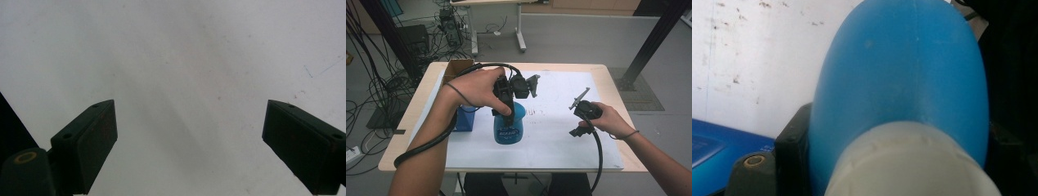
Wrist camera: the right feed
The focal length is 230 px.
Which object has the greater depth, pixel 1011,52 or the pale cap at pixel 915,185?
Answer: Pixel 1011,52.
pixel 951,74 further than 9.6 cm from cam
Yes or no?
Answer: No.
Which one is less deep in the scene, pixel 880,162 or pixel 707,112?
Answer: Pixel 880,162.
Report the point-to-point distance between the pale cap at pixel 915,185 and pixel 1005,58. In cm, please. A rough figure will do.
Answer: 37 cm.
